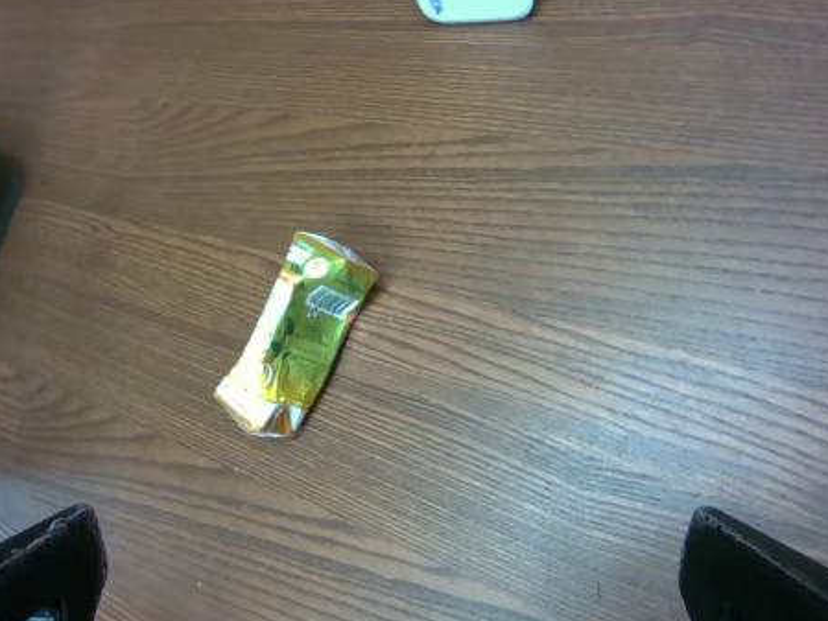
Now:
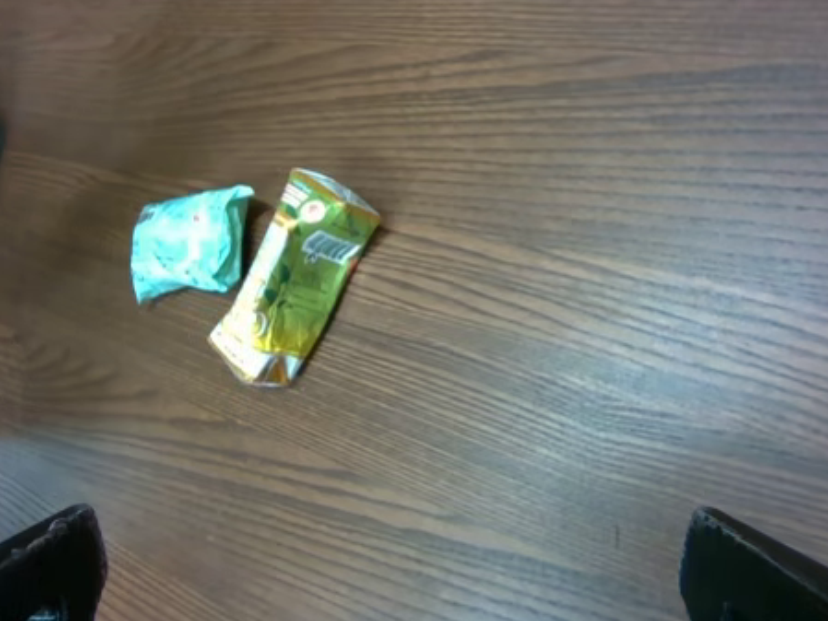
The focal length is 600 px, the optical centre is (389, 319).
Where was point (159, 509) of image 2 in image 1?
[149, 554]
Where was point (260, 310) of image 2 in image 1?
[267, 361]
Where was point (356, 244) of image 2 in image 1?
[355, 299]
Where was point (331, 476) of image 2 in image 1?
[323, 525]
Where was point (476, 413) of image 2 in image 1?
[467, 469]
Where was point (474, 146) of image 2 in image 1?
[473, 220]
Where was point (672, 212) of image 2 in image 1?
[652, 290]
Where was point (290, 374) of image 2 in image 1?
[294, 425]
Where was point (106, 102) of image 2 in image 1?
[126, 158]
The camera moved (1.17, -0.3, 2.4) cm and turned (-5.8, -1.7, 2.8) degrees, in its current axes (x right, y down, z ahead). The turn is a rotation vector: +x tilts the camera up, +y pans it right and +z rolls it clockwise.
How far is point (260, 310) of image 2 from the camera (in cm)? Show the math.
Same point in image 1: (267, 361)
Lens distortion: small
With the camera's turn undone = (267, 361) rotated by (5.8, 1.7, -2.8) degrees = (286, 306)
Shift in x = 286 - 260 = 26 px
Pixels from centre = 286 - 389 = -103 px
Depth = (focal length * move right - pixels from centre * move ahead) / shift = (600 * 1.17 - (-103) * 2.4) / 26 = (702 - (-247.2)) / 26 = 949.2 / 26 = 36.5 cm
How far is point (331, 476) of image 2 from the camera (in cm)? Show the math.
Same point in image 1: (323, 525)
Lens distortion: small
With the camera's turn undone = (323, 525) rotated by (5.8, 1.7, -2.8) degrees = (351, 461)
Shift in x = 351 - 331 = 20 px
Pixels from centre = 351 - 389 = -38 px
Depth = (focal length * move right - pixels from centre * move ahead) / shift = (600 * 1.17 - (-38) * 2.4) / 20 = (702 - (-91.2)) / 20 = 793.2 / 20 = 39.7 cm
